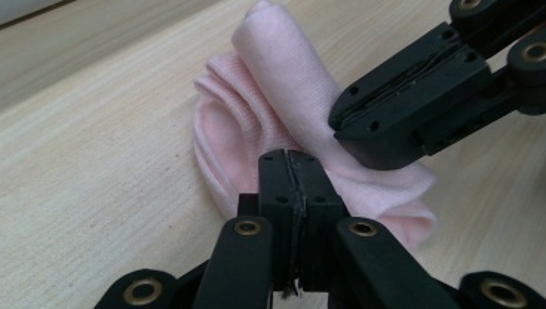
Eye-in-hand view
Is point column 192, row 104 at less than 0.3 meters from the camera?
yes
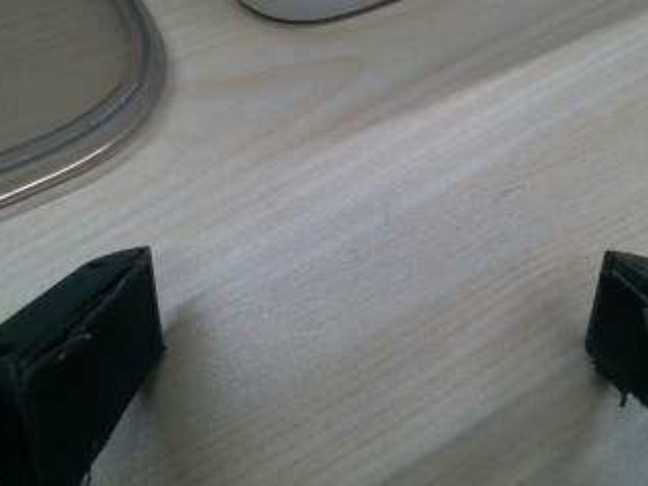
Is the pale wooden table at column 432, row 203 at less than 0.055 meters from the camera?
no
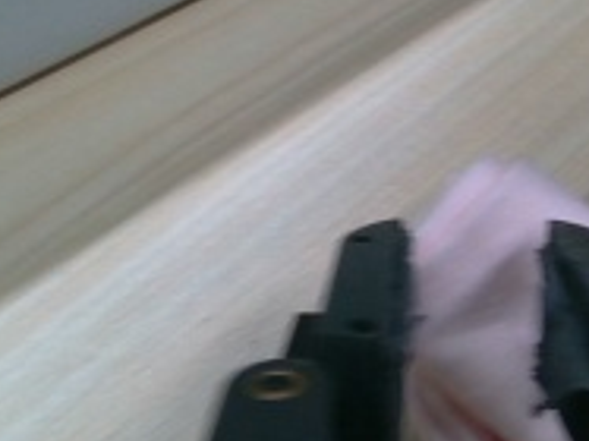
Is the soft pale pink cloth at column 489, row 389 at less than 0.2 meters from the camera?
yes
